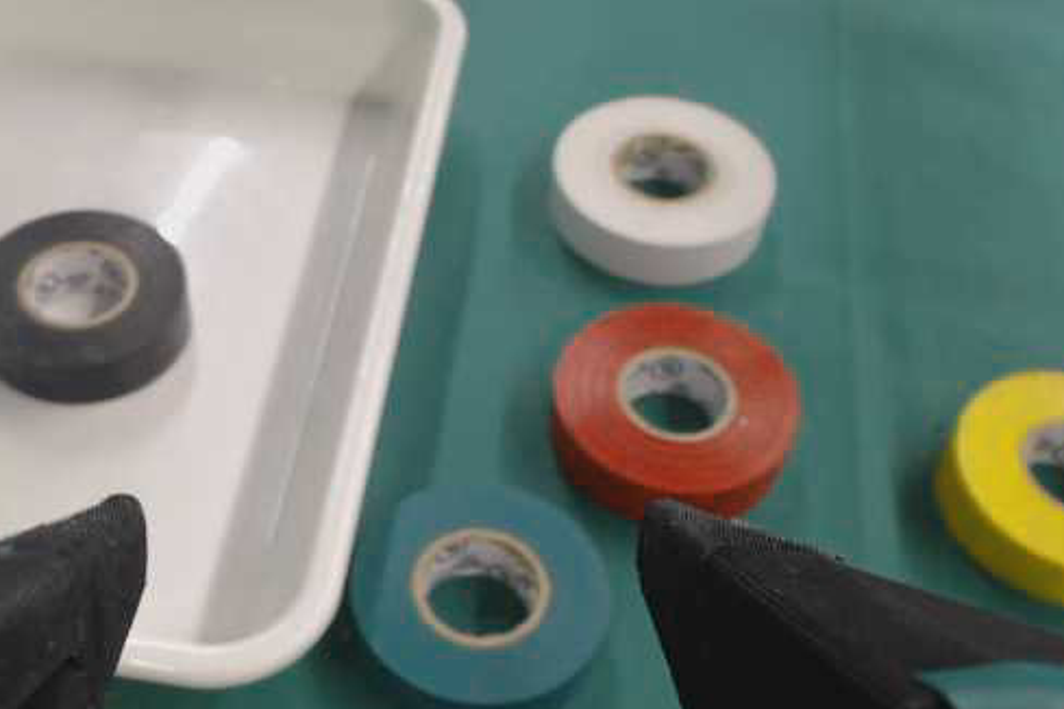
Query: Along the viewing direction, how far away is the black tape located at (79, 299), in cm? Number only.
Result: 44.6
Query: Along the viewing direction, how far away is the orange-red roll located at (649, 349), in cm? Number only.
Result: 42.4
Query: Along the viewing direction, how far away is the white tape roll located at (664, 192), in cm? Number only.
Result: 48.7
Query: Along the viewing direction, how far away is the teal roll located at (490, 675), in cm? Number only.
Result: 35.3
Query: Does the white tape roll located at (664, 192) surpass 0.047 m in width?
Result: Yes
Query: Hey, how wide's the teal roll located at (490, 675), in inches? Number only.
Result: 2.6
